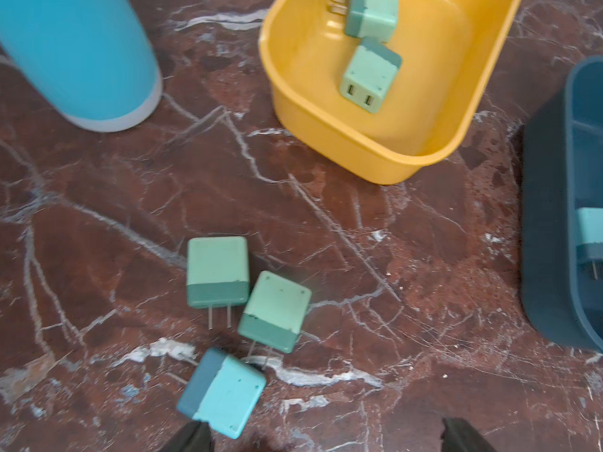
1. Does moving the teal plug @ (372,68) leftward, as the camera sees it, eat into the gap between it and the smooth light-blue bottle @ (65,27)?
Yes.
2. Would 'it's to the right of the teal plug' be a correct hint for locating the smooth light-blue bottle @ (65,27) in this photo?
No.
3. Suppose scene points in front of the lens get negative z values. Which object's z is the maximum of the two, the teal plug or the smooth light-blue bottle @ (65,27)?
The smooth light-blue bottle.
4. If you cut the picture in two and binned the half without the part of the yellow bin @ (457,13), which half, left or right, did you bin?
Left.
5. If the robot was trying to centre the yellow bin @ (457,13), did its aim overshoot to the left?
Yes.
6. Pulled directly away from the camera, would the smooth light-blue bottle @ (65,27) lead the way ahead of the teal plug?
No.
